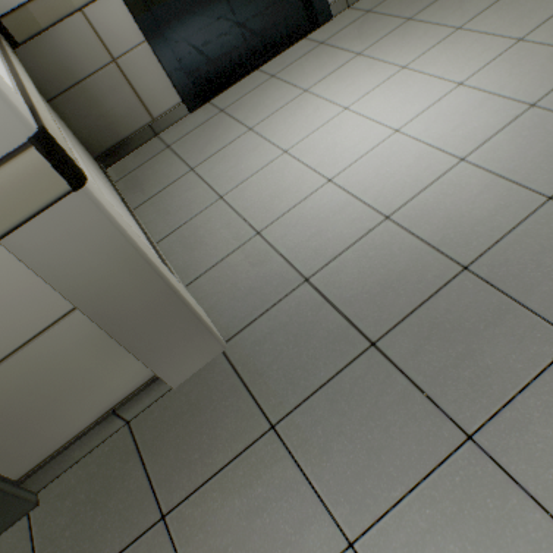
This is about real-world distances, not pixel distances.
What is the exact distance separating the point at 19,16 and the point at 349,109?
214cm

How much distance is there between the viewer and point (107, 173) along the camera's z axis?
139 inches

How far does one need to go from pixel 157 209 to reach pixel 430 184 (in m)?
1.75

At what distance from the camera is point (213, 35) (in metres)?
3.77

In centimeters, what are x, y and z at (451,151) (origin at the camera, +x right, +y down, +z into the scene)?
(91, -65, 237)

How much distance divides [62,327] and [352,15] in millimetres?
3541

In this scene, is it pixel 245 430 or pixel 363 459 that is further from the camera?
pixel 245 430

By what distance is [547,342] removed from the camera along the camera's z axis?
157cm

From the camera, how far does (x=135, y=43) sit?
3450mm

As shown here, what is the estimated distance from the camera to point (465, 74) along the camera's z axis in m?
2.76

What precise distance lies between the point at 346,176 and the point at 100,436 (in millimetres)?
1754

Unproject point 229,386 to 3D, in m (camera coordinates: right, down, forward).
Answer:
(-0.19, 0.46, 1.99)

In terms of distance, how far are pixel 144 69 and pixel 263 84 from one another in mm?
891

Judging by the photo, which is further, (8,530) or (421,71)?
(421,71)

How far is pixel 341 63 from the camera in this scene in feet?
11.3

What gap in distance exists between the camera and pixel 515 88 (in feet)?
8.19

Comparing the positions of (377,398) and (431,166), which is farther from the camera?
(431,166)

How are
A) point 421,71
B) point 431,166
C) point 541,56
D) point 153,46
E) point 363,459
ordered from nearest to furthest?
1. point 363,459
2. point 431,166
3. point 541,56
4. point 421,71
5. point 153,46

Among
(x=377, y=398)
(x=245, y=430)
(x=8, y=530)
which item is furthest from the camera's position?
(x=8, y=530)

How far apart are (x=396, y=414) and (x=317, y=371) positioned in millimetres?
366

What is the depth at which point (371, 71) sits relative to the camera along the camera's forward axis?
10.5 ft

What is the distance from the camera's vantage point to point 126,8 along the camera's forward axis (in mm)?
3314

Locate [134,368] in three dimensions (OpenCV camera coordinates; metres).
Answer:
(-0.57, 0.38, 1.97)
